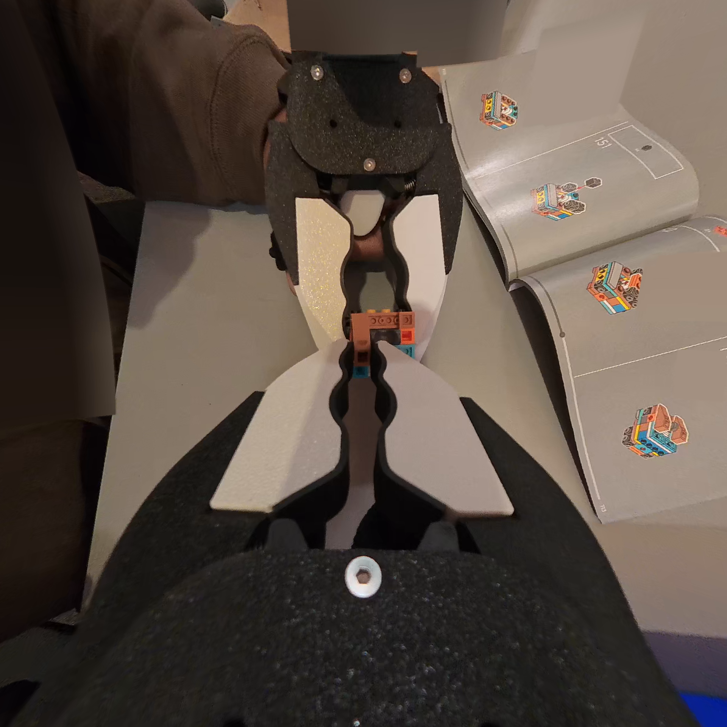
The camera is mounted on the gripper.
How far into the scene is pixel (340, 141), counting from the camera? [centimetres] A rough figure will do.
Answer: 14 centimetres
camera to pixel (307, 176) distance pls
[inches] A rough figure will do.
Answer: 6 inches
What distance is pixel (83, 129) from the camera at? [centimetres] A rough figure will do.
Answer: 26 centimetres
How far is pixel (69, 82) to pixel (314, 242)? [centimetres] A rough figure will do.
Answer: 27 centimetres
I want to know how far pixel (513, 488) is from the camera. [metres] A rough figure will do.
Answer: 0.07 metres
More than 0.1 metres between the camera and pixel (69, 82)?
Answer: yes
